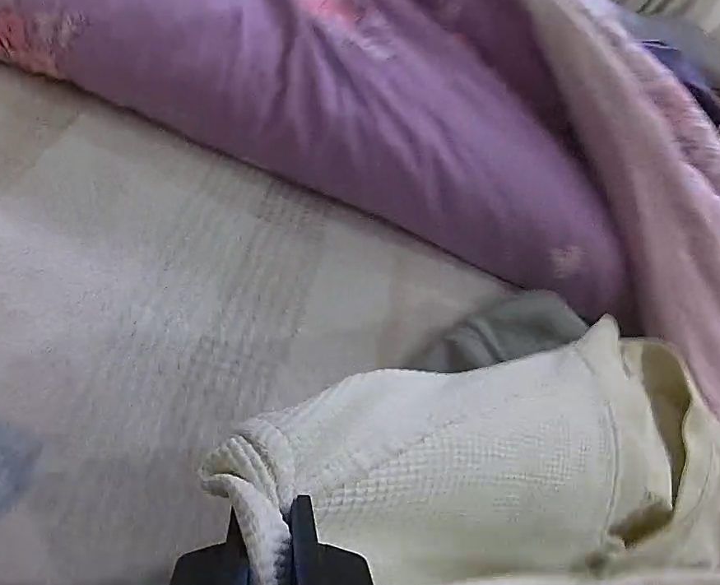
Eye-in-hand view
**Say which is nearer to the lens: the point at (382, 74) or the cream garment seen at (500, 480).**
The cream garment seen at (500, 480) sits closer.

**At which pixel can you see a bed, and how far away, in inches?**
(23, 282), 9.5 inches

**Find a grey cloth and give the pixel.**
(513, 331)

